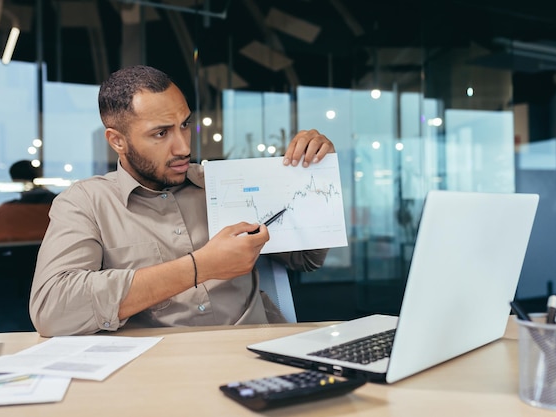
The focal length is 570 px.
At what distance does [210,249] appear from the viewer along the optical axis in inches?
52.2

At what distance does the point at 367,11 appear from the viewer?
15.7ft

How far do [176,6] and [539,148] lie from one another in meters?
3.18

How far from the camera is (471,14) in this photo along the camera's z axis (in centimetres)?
464

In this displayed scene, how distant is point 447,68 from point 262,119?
1.59 meters

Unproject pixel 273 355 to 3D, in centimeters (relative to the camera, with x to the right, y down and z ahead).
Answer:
(-1, 27, 103)

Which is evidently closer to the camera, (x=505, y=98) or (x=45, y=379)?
(x=45, y=379)

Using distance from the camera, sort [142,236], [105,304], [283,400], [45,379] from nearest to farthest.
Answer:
[283,400], [45,379], [105,304], [142,236]

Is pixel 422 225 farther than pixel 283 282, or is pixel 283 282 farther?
pixel 283 282

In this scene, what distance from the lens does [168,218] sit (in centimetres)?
167

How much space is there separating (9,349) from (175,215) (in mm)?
626

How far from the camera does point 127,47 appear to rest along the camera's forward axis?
14.1 ft

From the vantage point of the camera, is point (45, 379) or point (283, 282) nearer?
point (45, 379)

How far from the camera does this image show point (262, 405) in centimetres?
75

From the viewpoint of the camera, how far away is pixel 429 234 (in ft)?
2.52

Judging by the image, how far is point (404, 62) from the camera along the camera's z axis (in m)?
4.73

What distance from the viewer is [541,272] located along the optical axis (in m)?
4.78

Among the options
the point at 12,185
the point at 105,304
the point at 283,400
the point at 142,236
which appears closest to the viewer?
the point at 283,400

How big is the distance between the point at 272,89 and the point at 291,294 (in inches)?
124

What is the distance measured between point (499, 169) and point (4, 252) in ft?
12.7

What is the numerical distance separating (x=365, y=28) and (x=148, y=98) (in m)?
3.56

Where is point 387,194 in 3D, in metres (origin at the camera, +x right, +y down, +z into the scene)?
(0.92, -0.12, 4.77)

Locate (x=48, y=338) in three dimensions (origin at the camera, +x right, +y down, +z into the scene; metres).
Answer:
(-0.53, 0.30, 1.30)
